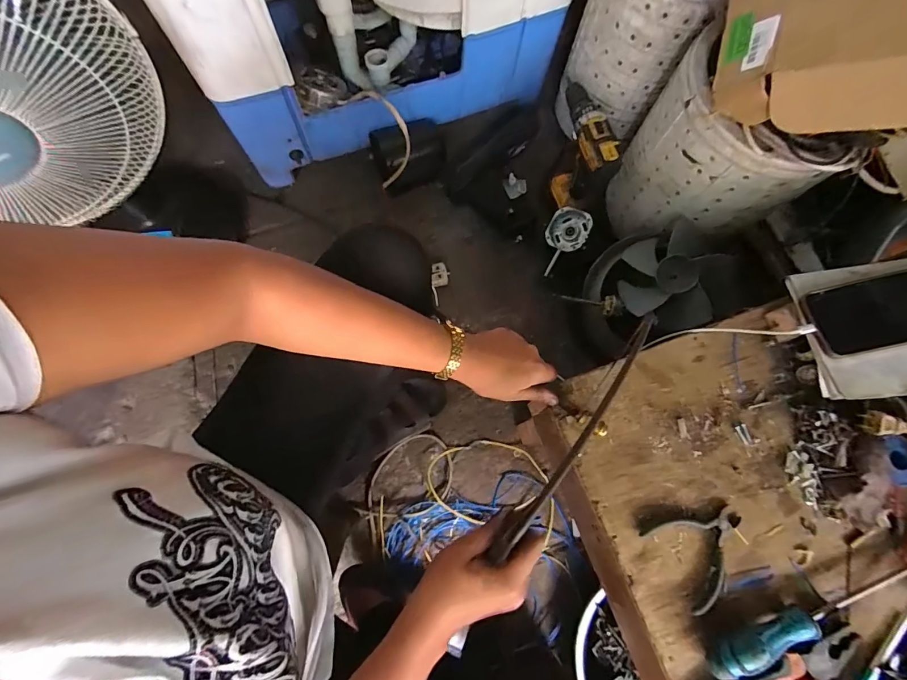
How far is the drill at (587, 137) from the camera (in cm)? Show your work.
Edges: (578, 83), (560, 206)
Real size across the view ≈ 24.8 cm
Size in pixels = sqrt((578 - 560)^2 + (206 - 83)^2) = 124 px
Focal length ≈ 400 px
Depth = focal length * real size / size in pixels = 400 * 24.8 / 124 = 80.0 cm
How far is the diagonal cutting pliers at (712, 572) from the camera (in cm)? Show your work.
Edges: (696, 507), (696, 616)
Real size across the view ≈ 11.5 cm
Size in pixels = 616 - 507 = 109 px
Depth = focal length * real size / size in pixels = 400 * 11.5 / 109 = 42.2 cm
